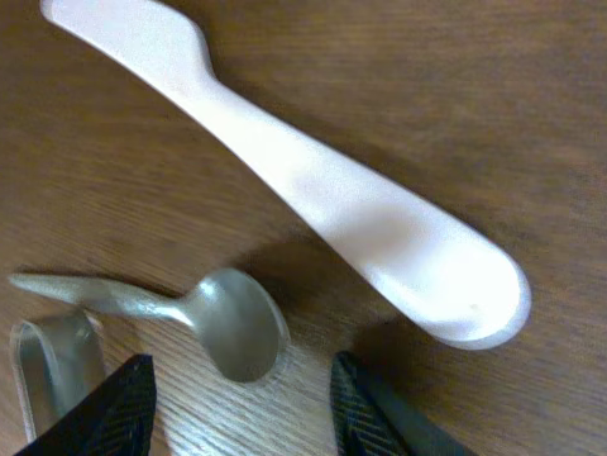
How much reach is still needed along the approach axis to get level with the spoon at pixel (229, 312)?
Approximately 2.5 centimetres.
